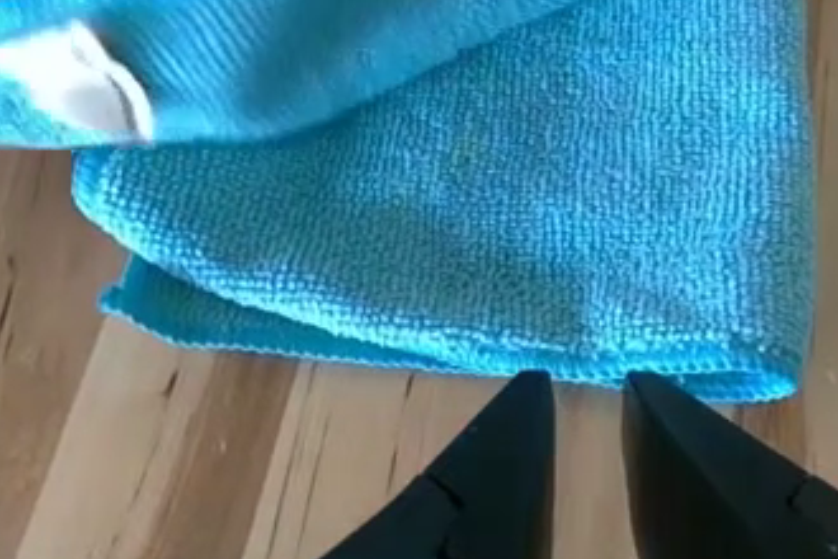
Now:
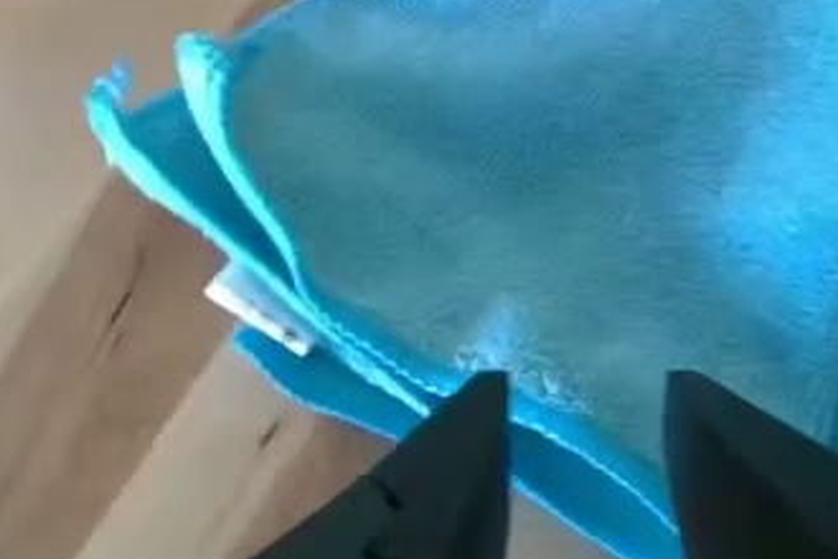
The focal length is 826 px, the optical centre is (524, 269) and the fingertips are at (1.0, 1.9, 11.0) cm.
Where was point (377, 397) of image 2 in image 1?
[266, 323]
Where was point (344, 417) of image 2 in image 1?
[233, 347]
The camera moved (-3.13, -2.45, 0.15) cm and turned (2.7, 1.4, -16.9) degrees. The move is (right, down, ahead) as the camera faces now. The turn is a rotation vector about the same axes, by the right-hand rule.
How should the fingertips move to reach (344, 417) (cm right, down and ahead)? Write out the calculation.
In image 1: (233, 347)
Lens distortion: small
With the camera's turn undone = (233, 347) rotated by (-2.7, -1.4, 16.9) degrees = (193, 295)
Parallax in x = 193 − 344 = -151 px
Pixels from centre = 193 − 524 = -331 px
Depth = (focal length × move right − pixels from centre × move ahead) / parallax = (826 × (-3.13) − (-331) × 0.15) / (-151) = (-2585.38 − (-49.65)) / (-151) = -2535.73 / (-151) = 16.8 cm
Right of the camera = (x − centre x) × depth / focal length = (344 − 524) × 16.8 / 826 = -3.7 cm
Down from the camera = (y − centre y) × depth / focal length = (417 − 269) × 16.8 / 826 = 3.0 cm
From the fingertips = (right, down, depth) − fingertips = (-3.7, 3.0, 16.8) − (1.0, 1.9, 11.0) = (-4.7, 1.1, 5.8) cm
Would the fingertips close on that exact spot? no
